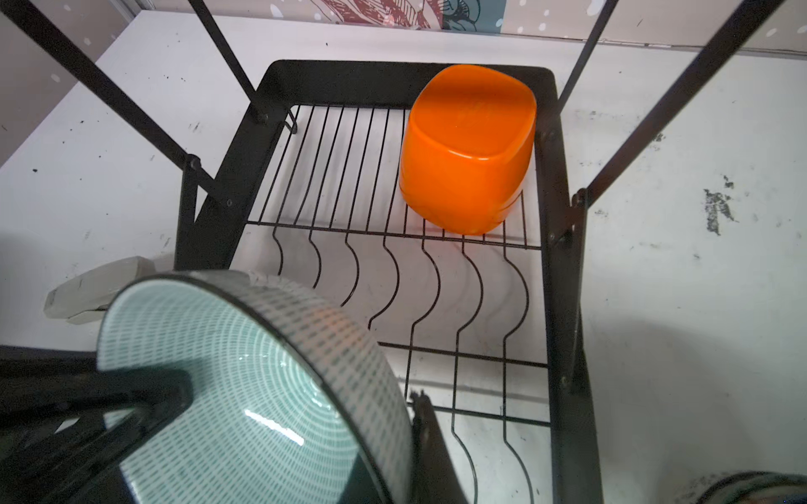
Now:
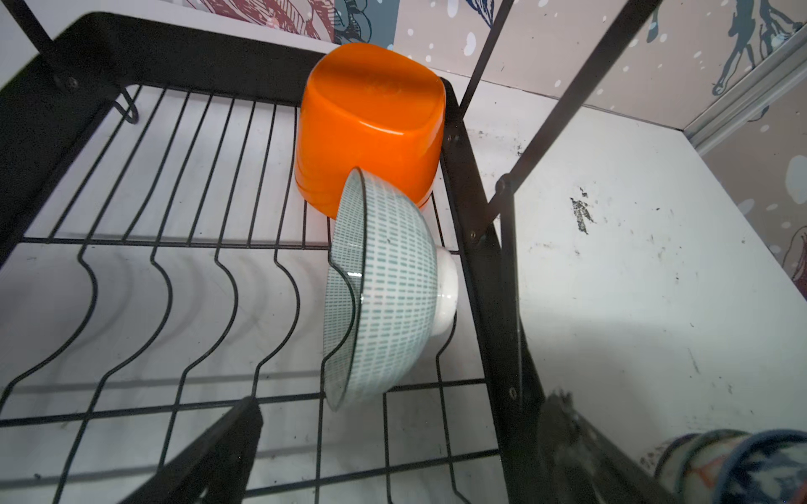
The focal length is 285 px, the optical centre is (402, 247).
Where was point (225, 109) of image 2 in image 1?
[352, 117]
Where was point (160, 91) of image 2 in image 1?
[311, 108]
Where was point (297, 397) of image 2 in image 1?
[395, 346]
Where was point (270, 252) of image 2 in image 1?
[380, 238]
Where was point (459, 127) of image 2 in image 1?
[555, 122]
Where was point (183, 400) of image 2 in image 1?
hidden
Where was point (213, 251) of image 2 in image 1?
[344, 235]
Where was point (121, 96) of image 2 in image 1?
[288, 116]
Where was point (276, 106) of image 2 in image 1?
[389, 110]
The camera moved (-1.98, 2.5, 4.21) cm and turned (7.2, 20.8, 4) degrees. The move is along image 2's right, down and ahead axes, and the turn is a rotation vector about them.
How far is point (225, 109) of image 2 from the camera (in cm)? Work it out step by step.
Same point in image 1: (352, 117)
Lens distortion: small, but non-square pixels can throw off triangulation
Depth ≈ 26.3 cm
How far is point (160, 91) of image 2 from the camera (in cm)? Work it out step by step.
Same point in image 1: (311, 108)
Lens distortion: small, but non-square pixels can throw off triangulation
Depth ≈ 25.6 cm
